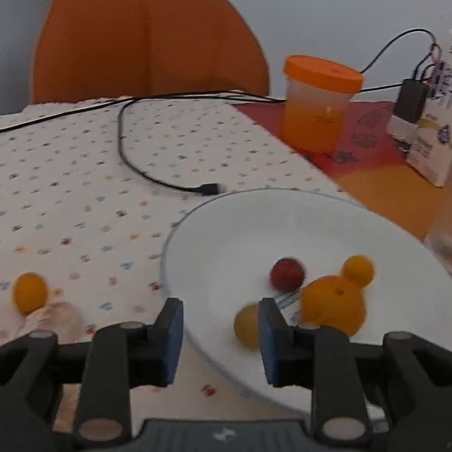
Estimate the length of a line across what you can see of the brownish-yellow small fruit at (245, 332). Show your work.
Physical span ≈ 2.4 cm
Opposite edges: (245, 305), (246, 347)
Span in the image = sqrt((246 - 245)^2 + (347 - 305)^2) = 42 px
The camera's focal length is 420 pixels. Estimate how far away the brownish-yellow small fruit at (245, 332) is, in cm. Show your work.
Depth = focal length * physical span / span in the image = 420 * 2.4 / 42 = 24.0 cm
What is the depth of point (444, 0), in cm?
70.9
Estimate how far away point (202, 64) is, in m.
0.803
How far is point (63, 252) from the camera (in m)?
0.287
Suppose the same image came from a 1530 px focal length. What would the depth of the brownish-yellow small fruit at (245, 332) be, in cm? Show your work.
Depth = focal length * physical span / span in the image = 1530 * 2.4 / 42 = 87.4 cm
